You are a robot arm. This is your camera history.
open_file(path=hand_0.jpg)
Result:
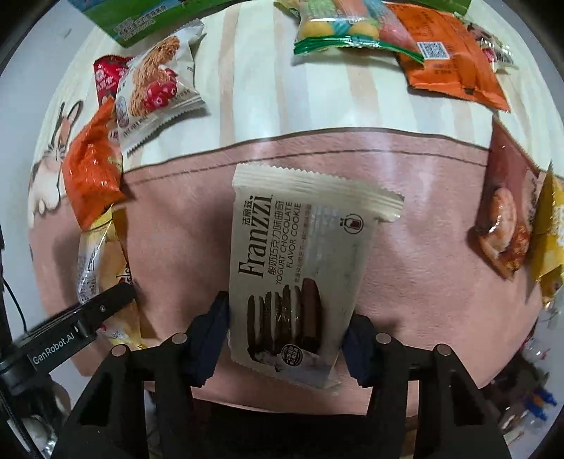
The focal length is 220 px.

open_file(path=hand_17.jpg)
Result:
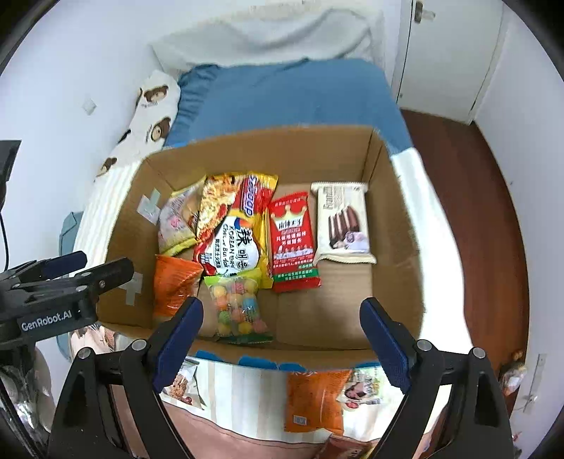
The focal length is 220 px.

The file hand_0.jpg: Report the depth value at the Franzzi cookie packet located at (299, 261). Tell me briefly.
I'd estimate 81 millimeters.

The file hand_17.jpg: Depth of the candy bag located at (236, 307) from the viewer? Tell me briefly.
The candy bag located at (236, 307) sits about 243 millimeters away.

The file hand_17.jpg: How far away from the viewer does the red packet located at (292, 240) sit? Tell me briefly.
279 millimeters or so.

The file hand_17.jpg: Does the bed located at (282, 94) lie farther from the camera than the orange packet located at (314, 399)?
yes

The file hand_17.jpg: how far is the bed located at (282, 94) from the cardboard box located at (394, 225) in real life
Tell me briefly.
Roughly 997 millimeters in a straight line.

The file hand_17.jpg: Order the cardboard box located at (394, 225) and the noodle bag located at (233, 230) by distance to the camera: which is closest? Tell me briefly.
Looks like the cardboard box.

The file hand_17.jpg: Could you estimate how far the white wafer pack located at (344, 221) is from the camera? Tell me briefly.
256 millimeters or so.

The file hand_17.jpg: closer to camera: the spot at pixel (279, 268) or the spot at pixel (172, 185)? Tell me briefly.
The spot at pixel (279, 268) is closer to the camera.

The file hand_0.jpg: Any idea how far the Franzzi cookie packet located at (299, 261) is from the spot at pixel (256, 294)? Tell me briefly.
That's roughly 24 millimeters.

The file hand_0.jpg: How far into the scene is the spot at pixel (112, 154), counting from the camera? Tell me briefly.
Approximately 109 millimeters.

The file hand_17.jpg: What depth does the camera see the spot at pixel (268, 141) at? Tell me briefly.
254 millimeters.

